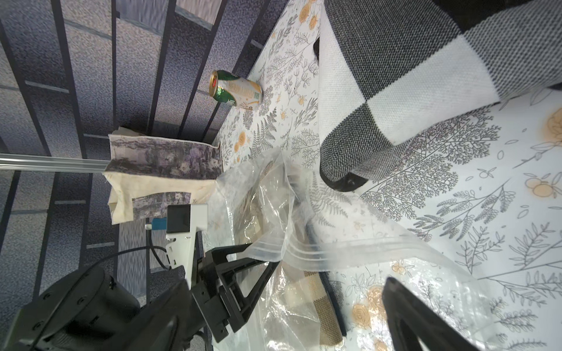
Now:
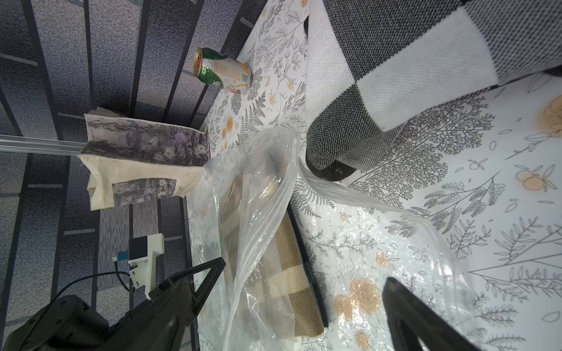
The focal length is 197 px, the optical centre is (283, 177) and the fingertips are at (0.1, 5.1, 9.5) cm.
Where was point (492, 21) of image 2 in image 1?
[489, 48]
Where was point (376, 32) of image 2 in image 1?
[384, 57]
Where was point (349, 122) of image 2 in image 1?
[361, 138]
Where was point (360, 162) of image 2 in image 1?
[372, 173]
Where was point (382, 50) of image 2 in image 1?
[390, 72]
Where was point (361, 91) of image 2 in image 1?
[371, 110]
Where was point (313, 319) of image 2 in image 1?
[332, 328]
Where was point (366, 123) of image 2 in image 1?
[377, 138]
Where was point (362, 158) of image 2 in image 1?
[374, 169]
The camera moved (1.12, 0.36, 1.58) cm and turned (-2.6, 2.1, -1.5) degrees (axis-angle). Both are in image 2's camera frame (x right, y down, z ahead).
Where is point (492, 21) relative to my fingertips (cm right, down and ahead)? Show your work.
Same point in image 1: (489, 48)
Lens distortion: small
With the camera's turn undone = (489, 48) rotated by (2.6, -2.1, 1.5) degrees = (484, 45)
Disparity in y = 45 - 21 = 24 px
Pixels from centre = 45 - 177 = -132 px
Depth = (focal length * move down - pixels from centre * move ahead) / disparity = (197 * 0.36 - (-132) * 1.58) / 24 = (70.92 - (-208.56)) / 24 = 279.48 / 24 = 11.6 cm
Right of the camera: about 12.3 cm
Down from the camera: about -8.6 cm
Offset = (right, down, depth) - fingertips = (12.3, -8.6, 11.6) - (0.1, 5.1, 9.5) = (12.2, -13.7, 2.1) cm
Is that point where the fingertips would close? no
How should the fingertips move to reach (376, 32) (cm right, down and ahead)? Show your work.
Same point in image 1: (384, 57)
Lens distortion: small
With the camera's turn undone = (384, 57) rotated by (2.6, -2.1, 1.5) degrees = (381, 49)
Disparity in y = 49 - 32 = 17 px
Pixels from centre = 49 - 177 = -128 px
Depth = (focal length * move down - pixels from centre * move ahead) / disparity = (197 * 0.36 - (-128) * 1.58) / 17 = (70.92 - (-202.24)) / 17 = 273.16 / 17 = 16.1 cm
Right of the camera: about 7.6 cm
Down from the camera: about -11.0 cm
Offset = (right, down, depth) - fingertips = (7.6, -11.0, 16.1) - (0.1, 5.1, 9.5) = (7.5, -16.1, 6.6) cm
Is that point where the fingertips would close? no
